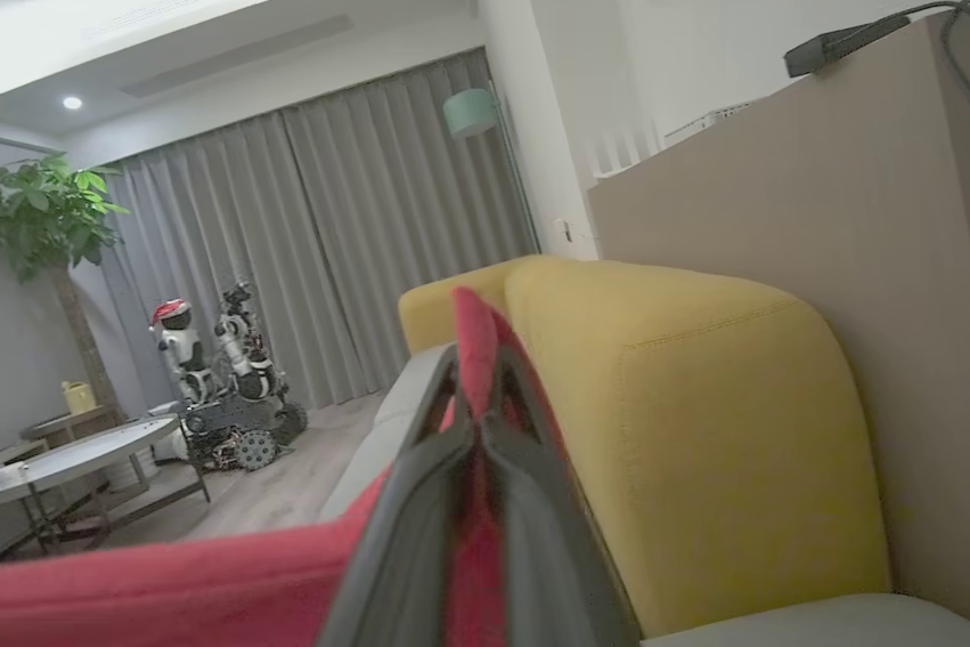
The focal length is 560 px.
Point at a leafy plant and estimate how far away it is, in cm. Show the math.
Position in the image: (42, 218)
Opposite edges: (26, 160), (51, 268)
Apparent size = √((51 - 26)² + (268 - 160)²) = 111 px
Actual size ≈ 60.9 cm
Distance from the camera = focal length · actual size / apparent size = 560 · 60.9 / 111 = 307.2 cm
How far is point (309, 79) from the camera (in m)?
3.785
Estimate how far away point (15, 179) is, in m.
3.036
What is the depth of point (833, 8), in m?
0.901
